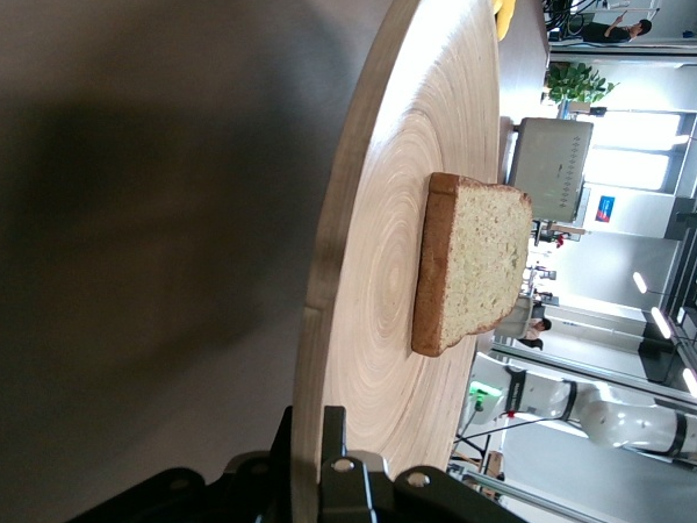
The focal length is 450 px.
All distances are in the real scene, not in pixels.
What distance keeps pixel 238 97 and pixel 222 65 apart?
0.049 ft

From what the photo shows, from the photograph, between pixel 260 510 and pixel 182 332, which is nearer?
pixel 260 510

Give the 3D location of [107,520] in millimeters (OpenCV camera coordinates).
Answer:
(-53, 56, 97)

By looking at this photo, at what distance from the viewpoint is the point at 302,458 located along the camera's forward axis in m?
0.115

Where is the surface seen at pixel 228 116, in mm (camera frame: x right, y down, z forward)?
(-50, -60, 185)

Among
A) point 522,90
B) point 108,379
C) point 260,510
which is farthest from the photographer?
point 522,90

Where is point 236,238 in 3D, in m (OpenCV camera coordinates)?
(-0.052, -0.010, 0.206)

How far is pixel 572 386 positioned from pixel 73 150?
4.249 feet

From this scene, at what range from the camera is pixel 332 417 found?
0.151 meters

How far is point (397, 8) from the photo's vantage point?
131mm

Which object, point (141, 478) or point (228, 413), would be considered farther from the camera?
point (228, 413)

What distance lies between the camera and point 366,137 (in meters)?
0.114

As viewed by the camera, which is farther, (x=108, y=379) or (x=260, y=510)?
(x=108, y=379)

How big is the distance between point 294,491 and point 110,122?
0.397 ft

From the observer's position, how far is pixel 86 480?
155 mm

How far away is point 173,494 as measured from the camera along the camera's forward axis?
10.6cm

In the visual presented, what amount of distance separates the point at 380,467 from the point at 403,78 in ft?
0.467

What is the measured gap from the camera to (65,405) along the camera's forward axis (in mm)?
142

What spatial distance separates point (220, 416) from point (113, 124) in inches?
5.72

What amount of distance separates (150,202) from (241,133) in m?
0.056

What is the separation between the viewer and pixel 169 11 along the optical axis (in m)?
0.149

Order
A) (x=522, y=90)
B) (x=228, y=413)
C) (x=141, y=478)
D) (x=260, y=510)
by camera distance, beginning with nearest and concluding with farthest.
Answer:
(x=260, y=510)
(x=141, y=478)
(x=228, y=413)
(x=522, y=90)

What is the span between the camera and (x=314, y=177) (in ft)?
0.853
